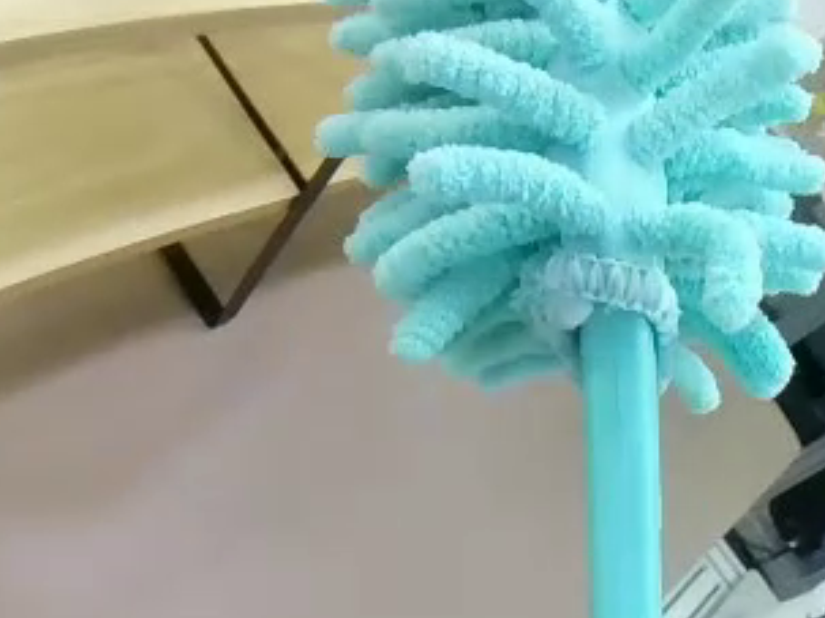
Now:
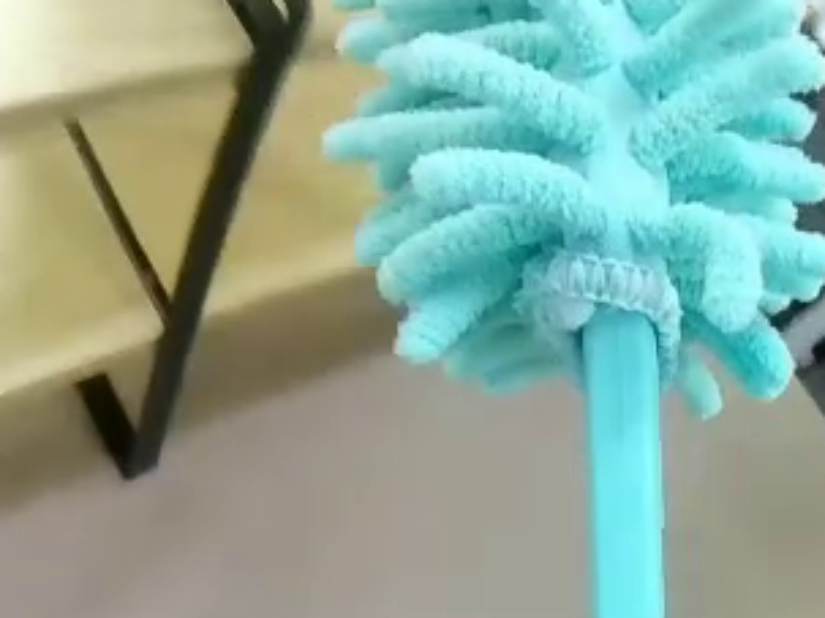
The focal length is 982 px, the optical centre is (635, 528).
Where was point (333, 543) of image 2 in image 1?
[369, 385]
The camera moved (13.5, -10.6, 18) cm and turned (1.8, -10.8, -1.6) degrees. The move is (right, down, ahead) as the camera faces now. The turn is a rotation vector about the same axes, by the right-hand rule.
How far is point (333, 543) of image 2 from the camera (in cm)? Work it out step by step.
Same point in image 1: (369, 385)
Lens distortion: too large to triangulate
Depth by eye ≈ 62.9 cm
